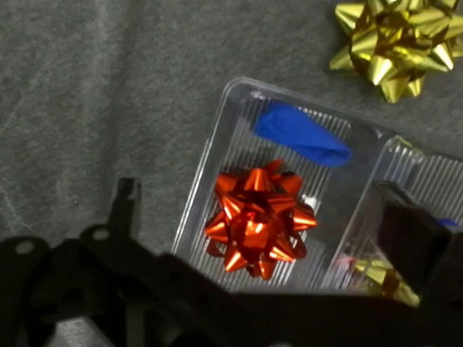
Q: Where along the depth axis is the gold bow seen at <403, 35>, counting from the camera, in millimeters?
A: About 221 millimeters.
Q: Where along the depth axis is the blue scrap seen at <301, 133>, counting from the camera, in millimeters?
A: About 239 millimeters.
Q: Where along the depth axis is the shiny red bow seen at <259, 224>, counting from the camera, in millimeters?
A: About 234 millimeters.
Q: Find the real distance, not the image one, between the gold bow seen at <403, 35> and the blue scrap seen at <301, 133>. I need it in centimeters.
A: Looks like 7.2 centimeters.
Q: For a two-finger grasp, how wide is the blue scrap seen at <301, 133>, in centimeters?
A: That'd be about 2.2 centimeters.
